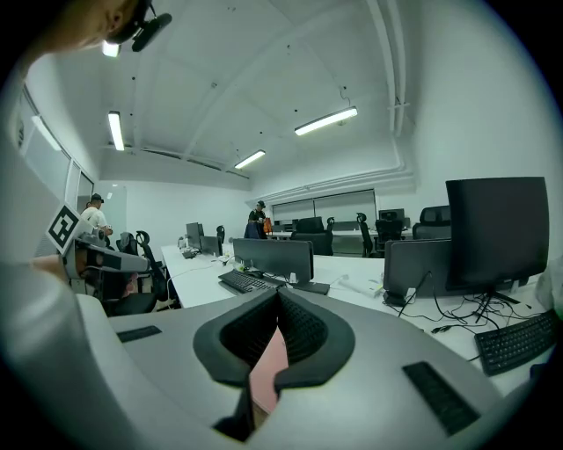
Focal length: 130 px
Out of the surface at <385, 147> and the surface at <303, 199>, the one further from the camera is the surface at <303, 199>.
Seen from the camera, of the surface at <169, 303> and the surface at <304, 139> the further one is the surface at <304, 139>.
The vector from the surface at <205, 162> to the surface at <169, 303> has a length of 4.28 m.
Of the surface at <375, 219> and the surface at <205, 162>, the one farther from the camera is the surface at <205, 162>.
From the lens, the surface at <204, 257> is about 1.51 m away.
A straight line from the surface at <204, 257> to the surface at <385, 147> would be 4.12 m long.
